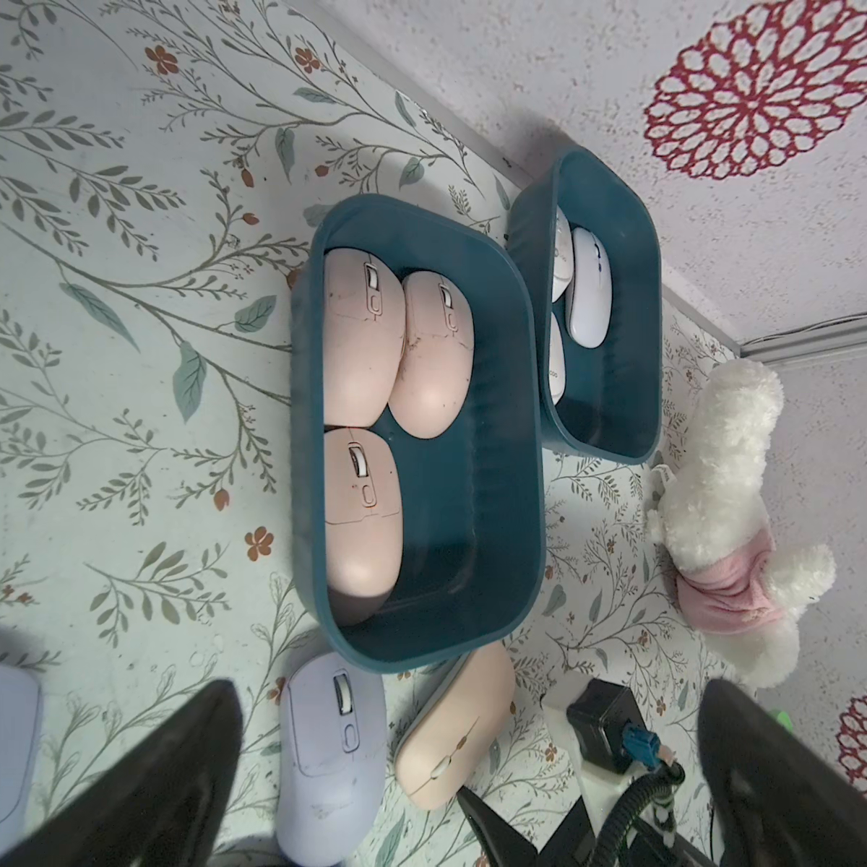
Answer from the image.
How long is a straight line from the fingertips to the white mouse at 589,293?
43.3 cm
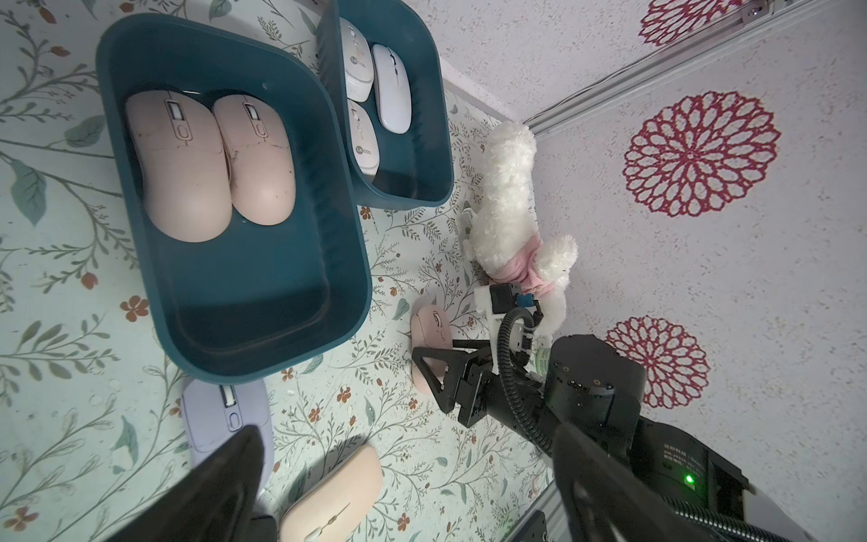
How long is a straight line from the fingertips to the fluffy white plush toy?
38.9 cm
